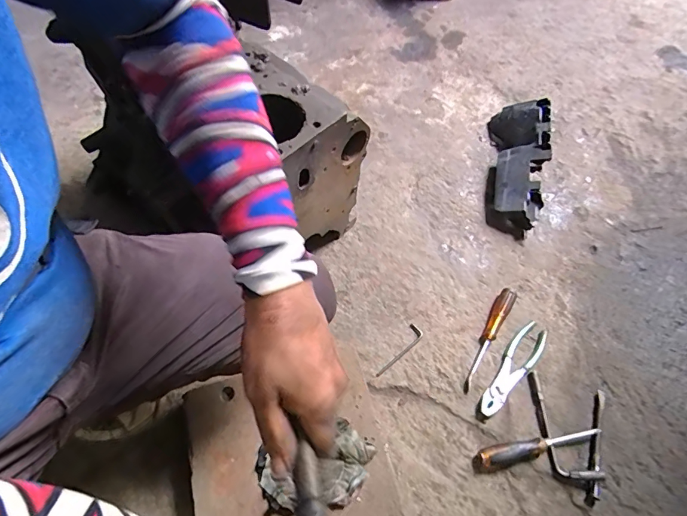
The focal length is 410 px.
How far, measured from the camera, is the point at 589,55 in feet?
4.053

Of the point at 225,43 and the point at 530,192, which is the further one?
the point at 530,192

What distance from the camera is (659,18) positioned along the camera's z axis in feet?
4.439

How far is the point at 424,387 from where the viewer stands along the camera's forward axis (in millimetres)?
696

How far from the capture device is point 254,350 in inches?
11.12

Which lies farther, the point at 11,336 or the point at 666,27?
the point at 666,27

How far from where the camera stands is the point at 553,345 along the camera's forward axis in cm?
74.8

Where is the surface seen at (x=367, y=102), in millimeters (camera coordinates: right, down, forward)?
(61, -400, 1054)

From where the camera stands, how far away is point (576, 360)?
29.07 inches

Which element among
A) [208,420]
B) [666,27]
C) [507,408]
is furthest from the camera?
[666,27]

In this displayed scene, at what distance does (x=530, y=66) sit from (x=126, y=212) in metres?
1.140

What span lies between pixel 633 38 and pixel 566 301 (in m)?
0.963

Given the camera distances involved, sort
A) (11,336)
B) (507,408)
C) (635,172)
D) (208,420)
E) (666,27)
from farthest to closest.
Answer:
1. (666,27)
2. (635,172)
3. (507,408)
4. (208,420)
5. (11,336)

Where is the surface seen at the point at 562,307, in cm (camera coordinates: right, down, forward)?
(41.8, 9.4, 78.3)

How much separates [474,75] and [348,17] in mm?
499

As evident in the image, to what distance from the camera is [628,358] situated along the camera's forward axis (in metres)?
0.750

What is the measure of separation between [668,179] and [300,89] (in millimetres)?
926

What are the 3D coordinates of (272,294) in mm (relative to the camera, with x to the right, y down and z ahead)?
(-48, 25, 279)

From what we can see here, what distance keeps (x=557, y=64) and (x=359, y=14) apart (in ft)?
2.026

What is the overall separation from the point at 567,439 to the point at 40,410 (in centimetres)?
71.1

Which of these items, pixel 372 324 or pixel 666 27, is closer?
pixel 372 324

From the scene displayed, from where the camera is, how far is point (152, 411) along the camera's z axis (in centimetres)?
61.8

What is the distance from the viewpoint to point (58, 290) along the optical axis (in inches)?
12.31
